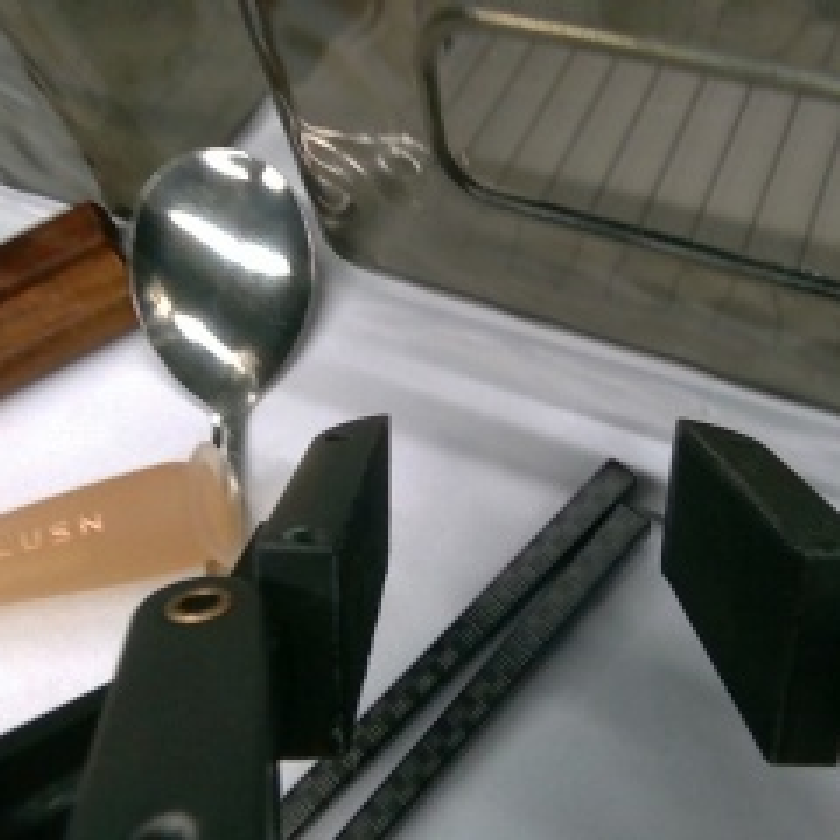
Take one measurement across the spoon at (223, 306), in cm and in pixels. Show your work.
Actual size ≈ 3.4 cm
Edge pixels: (134, 306), (309, 306)
Size in pixels = 309 - 134 = 175 px
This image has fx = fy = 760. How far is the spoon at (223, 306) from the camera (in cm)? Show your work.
Distance = focal length * actual size / size in pixels = 760 * 3.4 / 175 = 14.8 cm
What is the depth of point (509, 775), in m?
0.112
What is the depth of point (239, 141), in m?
0.181
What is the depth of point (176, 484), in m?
0.120
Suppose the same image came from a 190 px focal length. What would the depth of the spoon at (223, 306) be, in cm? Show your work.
Distance = focal length * actual size / size in pixels = 190 * 3.4 / 175 = 3.7 cm
